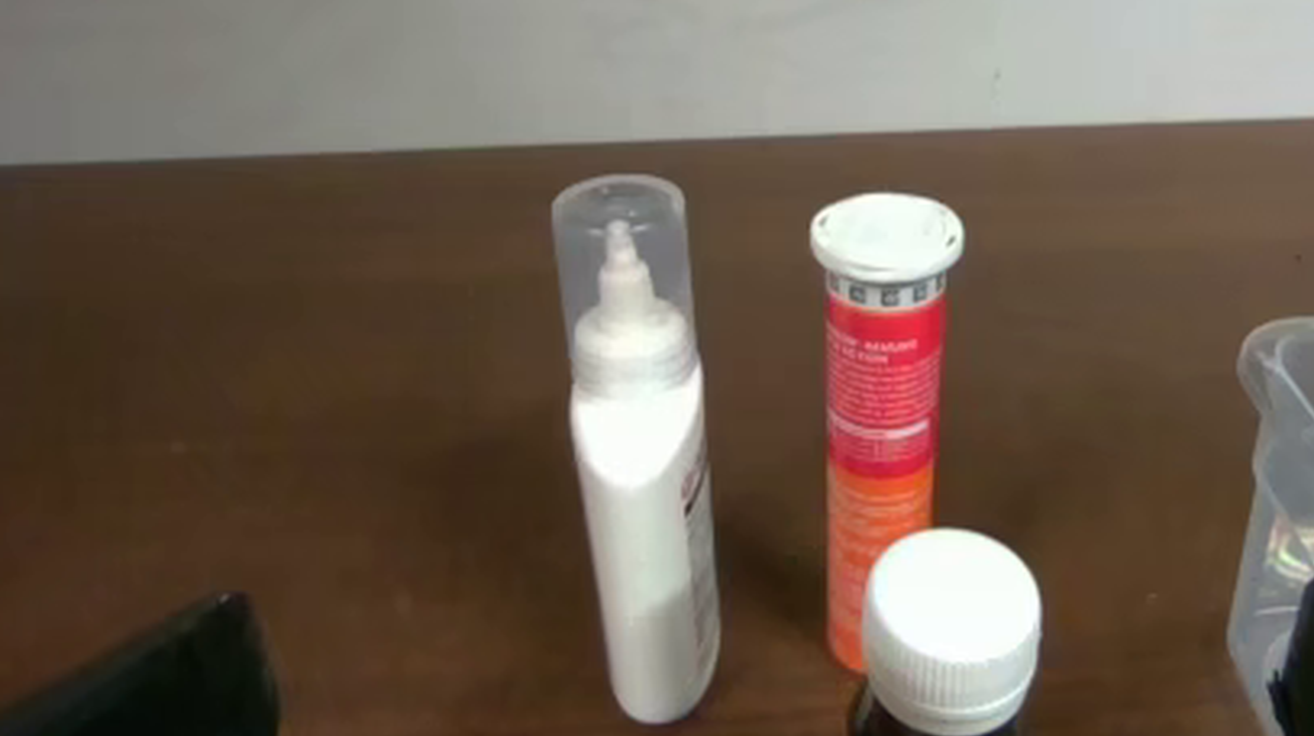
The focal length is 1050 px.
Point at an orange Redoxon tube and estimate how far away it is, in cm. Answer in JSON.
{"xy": [889, 237], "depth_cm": 23.5}
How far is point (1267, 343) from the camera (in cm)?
25.9
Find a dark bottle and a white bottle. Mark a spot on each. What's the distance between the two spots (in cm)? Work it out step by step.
Dark bottle: at (954, 605), depth ≈ 17.5 cm
White bottle: at (637, 398), depth ≈ 24.4 cm
Offset in the image plane ≈ 6.8 cm
Depth offset = 24.4 - 17.5 = 6.9 cm
Distance = sqrt(offset in the image plane^2 + depth offset^2) = sqrt(6.8^2 + 6.9^2) = 9.7 cm
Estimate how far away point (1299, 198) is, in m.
0.542
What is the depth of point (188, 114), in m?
0.611
